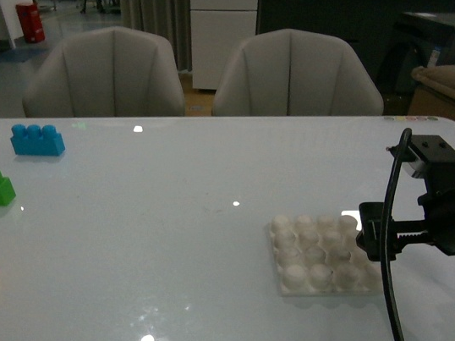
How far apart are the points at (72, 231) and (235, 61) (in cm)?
69.5
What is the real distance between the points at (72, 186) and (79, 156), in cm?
7.5
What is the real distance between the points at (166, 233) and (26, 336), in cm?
21.1
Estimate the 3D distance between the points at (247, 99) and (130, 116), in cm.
35.4
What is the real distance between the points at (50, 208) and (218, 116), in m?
0.52
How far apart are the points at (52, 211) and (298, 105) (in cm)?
76.2
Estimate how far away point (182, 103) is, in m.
0.94
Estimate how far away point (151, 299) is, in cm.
39.2
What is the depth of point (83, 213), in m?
0.54
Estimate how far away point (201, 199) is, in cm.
57.5
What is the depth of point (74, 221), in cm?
52.9
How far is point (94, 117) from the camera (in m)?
0.96
